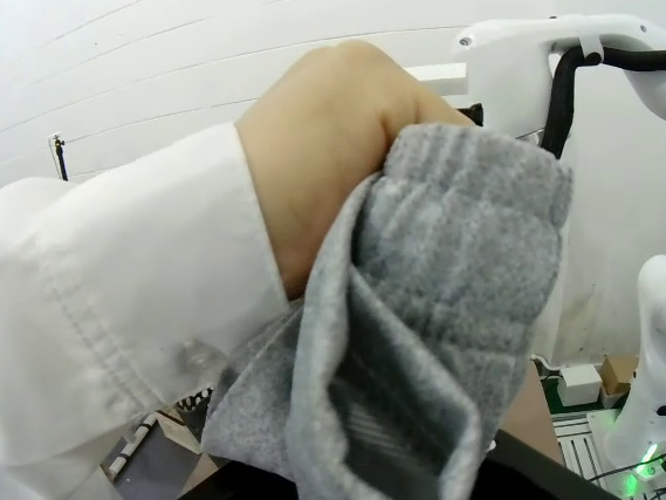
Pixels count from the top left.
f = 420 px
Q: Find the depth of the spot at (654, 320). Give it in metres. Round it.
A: Approx. 0.53 metres.
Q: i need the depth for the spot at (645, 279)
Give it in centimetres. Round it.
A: Approx. 58 centimetres.
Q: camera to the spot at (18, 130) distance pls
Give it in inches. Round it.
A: Approx. 75 inches.
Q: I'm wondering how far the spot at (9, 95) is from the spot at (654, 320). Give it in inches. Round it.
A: Approx. 114 inches.
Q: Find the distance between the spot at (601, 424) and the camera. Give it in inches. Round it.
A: Approx. 28 inches.
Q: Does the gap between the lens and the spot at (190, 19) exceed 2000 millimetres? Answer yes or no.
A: No.
